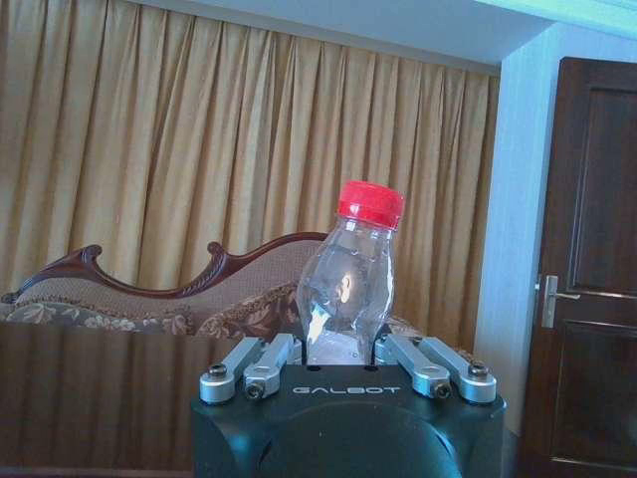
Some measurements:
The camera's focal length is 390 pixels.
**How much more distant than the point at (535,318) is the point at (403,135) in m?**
The point at (403,135) is farther by 0.88 m.

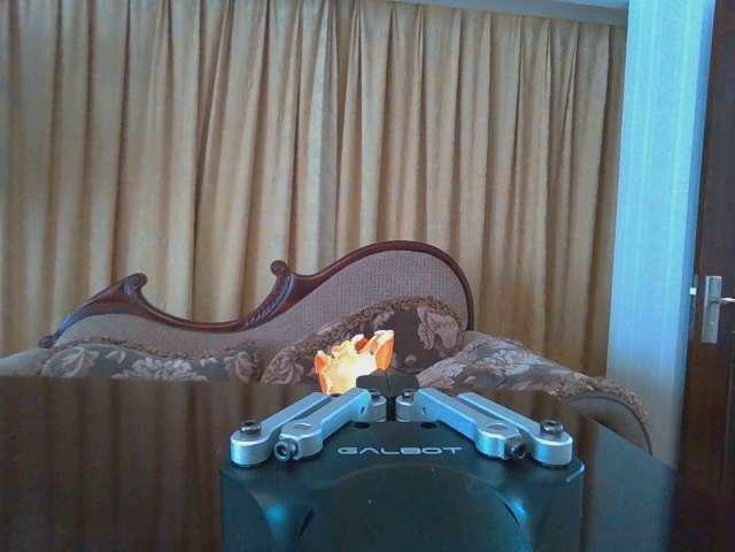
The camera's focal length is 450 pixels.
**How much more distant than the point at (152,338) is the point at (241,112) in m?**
The point at (241,112) is farther by 0.62 m.

